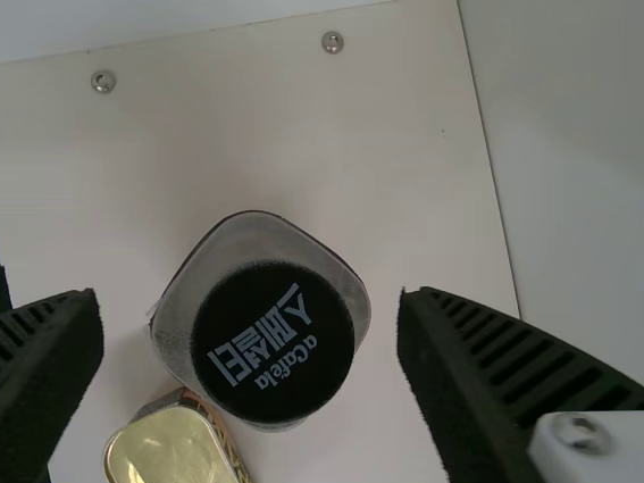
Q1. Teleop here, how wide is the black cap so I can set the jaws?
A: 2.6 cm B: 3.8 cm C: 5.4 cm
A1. B

